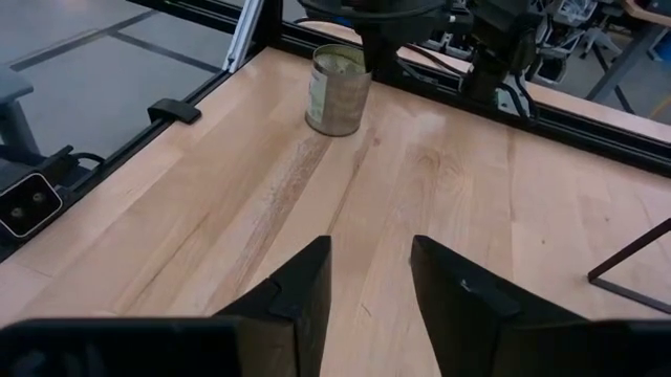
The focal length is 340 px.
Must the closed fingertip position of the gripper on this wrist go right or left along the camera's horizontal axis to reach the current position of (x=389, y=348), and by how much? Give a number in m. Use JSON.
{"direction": "right", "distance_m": 0.033}

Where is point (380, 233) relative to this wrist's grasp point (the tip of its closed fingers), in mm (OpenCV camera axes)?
(35, 25, 249)

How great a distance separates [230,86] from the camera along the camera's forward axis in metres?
0.492

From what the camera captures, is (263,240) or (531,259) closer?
(263,240)

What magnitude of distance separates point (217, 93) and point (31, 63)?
187.3cm

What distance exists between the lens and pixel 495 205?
1.359 feet

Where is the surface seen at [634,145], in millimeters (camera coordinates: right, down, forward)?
(485, -75, 550)

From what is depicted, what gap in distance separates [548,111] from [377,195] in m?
0.378

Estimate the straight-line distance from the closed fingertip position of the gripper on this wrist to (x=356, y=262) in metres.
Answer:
0.226

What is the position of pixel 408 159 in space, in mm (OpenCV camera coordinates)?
(94, -41, 446)

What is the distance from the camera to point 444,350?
3.22 inches

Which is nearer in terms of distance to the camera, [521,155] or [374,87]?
[521,155]

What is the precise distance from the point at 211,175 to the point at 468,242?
0.944ft

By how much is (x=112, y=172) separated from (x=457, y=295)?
0.382 m

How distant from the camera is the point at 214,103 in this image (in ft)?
1.506

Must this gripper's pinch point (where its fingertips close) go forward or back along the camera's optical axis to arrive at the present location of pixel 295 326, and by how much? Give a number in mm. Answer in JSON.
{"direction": "back", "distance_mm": 51}

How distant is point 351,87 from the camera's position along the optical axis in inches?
15.80

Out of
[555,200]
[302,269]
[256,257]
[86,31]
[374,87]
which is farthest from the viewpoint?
[86,31]

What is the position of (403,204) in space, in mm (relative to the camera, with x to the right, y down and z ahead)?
(76, 16, 390)

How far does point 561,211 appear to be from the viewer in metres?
0.428

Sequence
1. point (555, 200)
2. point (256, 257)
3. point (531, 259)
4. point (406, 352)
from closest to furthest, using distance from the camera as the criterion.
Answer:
point (406, 352), point (256, 257), point (531, 259), point (555, 200)

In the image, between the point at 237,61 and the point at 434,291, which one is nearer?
the point at 434,291

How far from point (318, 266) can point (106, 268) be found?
28.0 cm

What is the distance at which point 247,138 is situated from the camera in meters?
0.422

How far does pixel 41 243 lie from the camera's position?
0.948ft

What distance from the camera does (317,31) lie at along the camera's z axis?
61.4cm

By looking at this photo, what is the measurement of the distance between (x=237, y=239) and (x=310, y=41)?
42.0 centimetres
